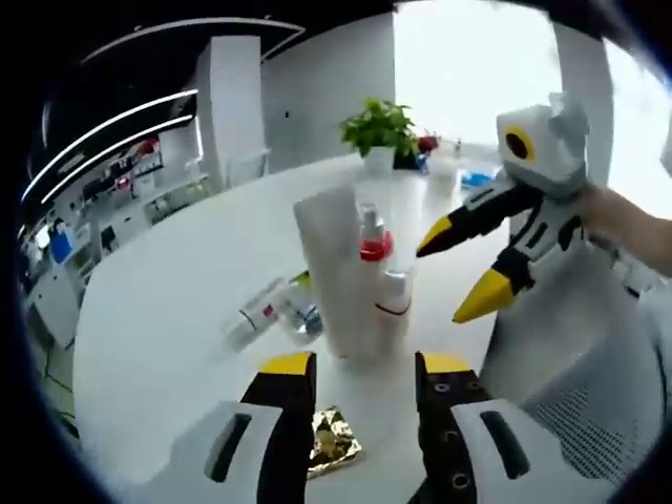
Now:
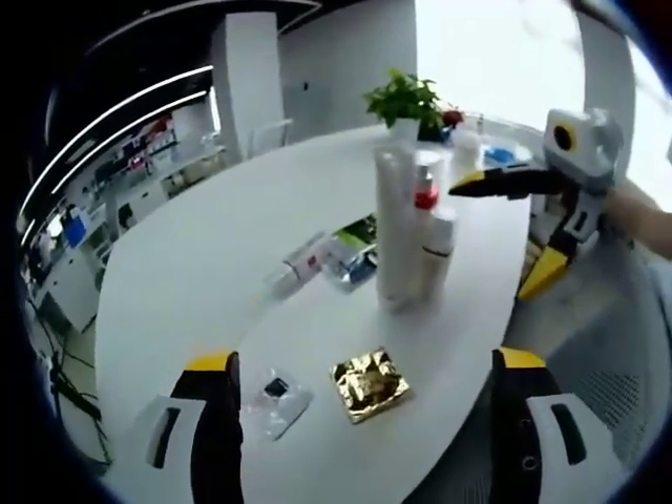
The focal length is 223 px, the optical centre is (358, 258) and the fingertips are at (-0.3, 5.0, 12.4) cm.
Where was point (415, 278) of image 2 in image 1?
[369, 336]
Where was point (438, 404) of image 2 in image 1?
[394, 465]
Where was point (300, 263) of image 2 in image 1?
[255, 313]
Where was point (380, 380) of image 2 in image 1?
[332, 440]
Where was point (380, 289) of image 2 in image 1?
[331, 347]
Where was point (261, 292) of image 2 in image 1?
[219, 341]
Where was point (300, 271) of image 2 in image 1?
[256, 321]
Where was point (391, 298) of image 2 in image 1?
[344, 356]
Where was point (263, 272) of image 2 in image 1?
[221, 319]
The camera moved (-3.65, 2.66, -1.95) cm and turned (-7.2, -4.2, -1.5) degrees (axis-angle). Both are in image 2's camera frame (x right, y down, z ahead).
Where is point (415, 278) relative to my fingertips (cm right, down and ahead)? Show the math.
Match in image 1: (369, 336)
Lens distortion: small
Corrected for the turn = (369, 336) rotated by (7.2, 4.2, 1.5) degrees = (383, 307)
Disparity in x = 383 − 415 = -32 px
Pixels from centre = 383 − 358 = 25 px
Depth = (focal length × move right − pixels from centre × move ahead) / disparity = (223 × (-3.65) − 25 × (-1.95)) / (-32) = (-813.95 − (-48.75)) / (-32) = -765.2 / (-32) = 23.9 cm
Right of the camera = (x − centre x) × depth / focal length = (415 − 358) × 23.9 / 223 = 6.1 cm
Down from the camera = (y − centre y) × depth / focal length = (278 − 258) × 23.9 / 223 = 2.1 cm
Offset = (right, down, depth) − fingertips = (6.1, 2.1, 23.9) − (-0.3, 5.0, 12.4) = (6.4, -2.9, 11.5) cm
Between the fingers? no
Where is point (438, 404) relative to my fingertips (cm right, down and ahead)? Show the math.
Match in image 1: (394, 465)
Lens distortion: too large to triangulate
Estimated depth ≈ 16.8 cm
Right of the camera ≈ 7.5 cm
Down from the camera ≈ 13.8 cm
Offset = (right, down, depth) − fingertips = (7.5, 13.8, 16.8) − (-0.3, 5.0, 12.4) = (7.8, 8.8, 4.4) cm
Between the fingers? no
